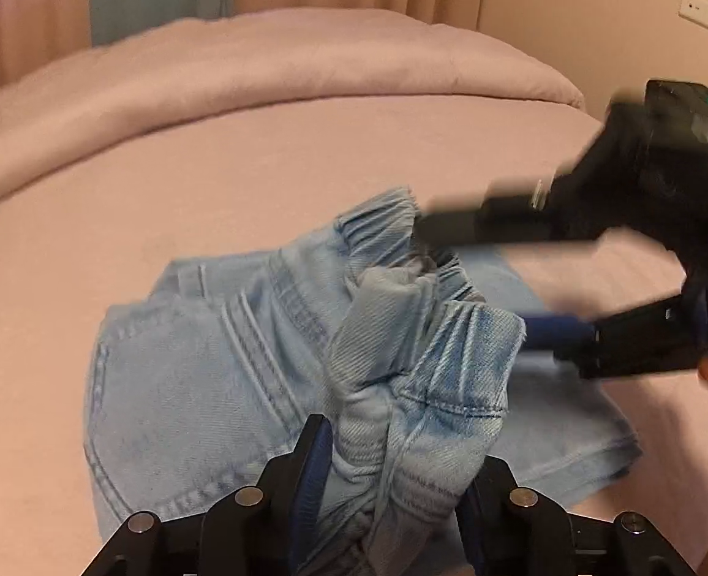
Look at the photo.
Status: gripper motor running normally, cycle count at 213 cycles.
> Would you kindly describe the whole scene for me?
A light blue denim garment lies bunched and partly folded on a bed with pink bedding. Black gripper jaws reach in from the bottom and the right, close to the fabric. Curtains and a plain wall are visible in the background.
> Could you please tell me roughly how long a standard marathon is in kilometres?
About 42.2 kilometres
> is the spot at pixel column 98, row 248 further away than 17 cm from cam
yes
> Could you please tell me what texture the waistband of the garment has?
Gathered and ruffled
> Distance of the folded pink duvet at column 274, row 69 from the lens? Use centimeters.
about 47.3 cm
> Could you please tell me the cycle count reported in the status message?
213 cycles
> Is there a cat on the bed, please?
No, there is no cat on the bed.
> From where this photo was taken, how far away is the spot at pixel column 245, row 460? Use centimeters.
about 14.0 cm
